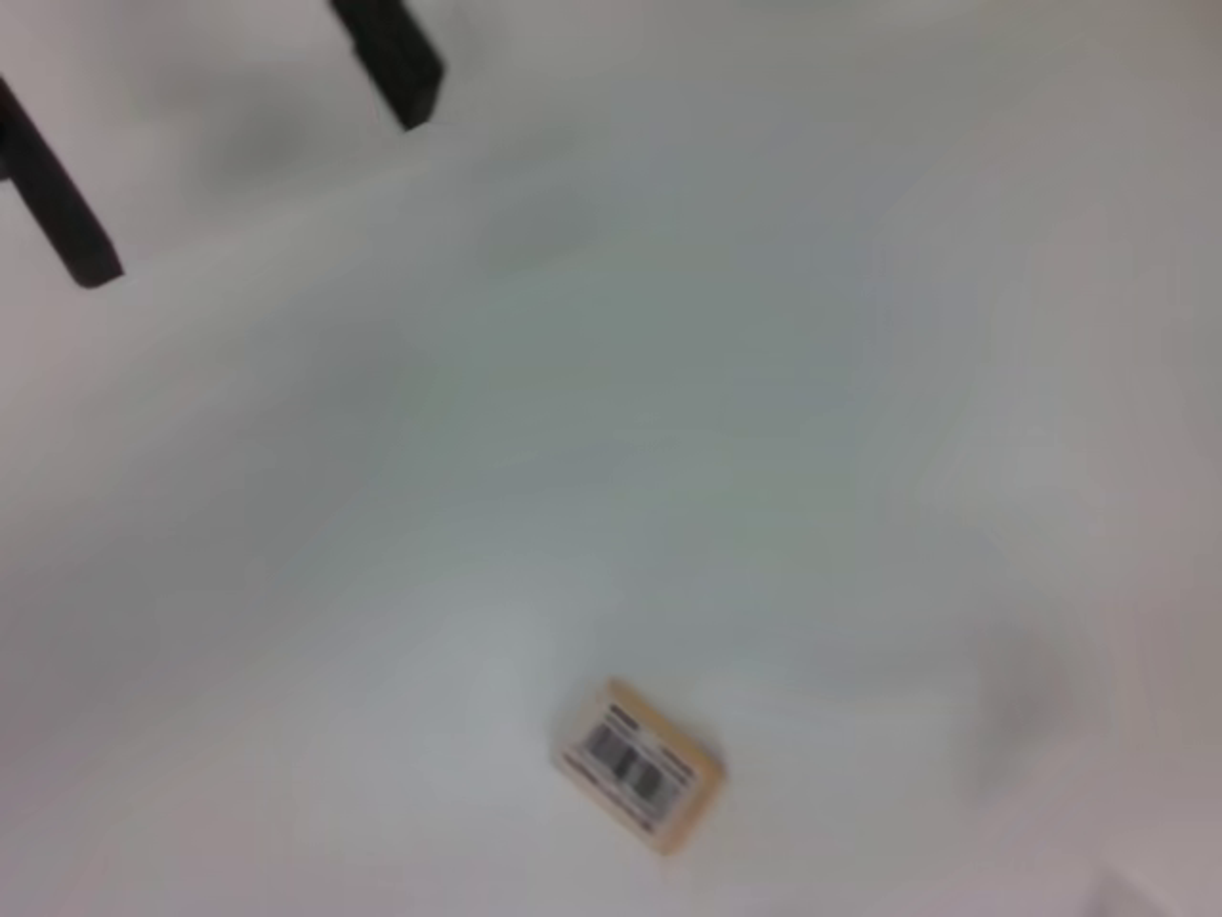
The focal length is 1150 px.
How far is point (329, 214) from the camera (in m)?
0.291
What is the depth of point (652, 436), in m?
0.270
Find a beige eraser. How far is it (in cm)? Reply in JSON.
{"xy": [631, 759], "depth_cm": 25.3}
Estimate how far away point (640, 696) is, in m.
0.256
